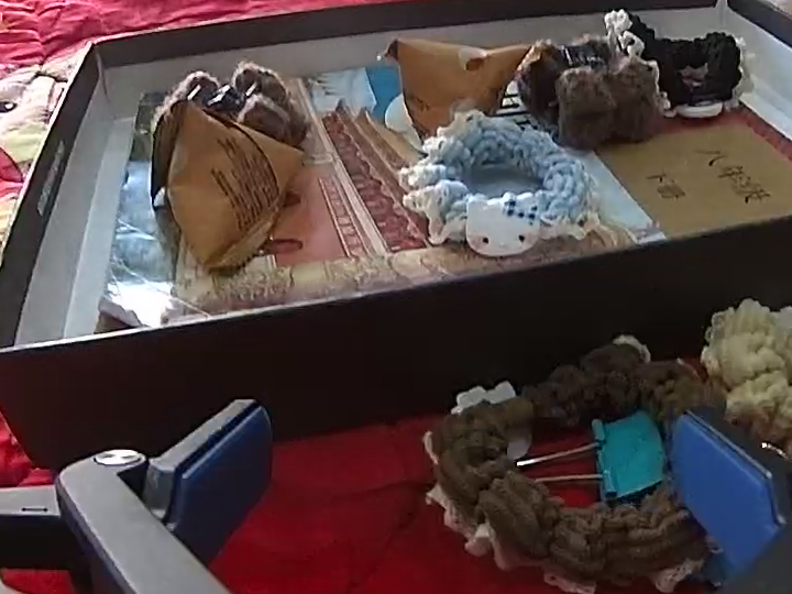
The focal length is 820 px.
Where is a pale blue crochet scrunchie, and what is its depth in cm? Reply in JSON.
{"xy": [510, 221], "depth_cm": 24.8}
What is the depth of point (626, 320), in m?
0.208
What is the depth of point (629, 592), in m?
0.161
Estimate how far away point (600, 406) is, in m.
0.197
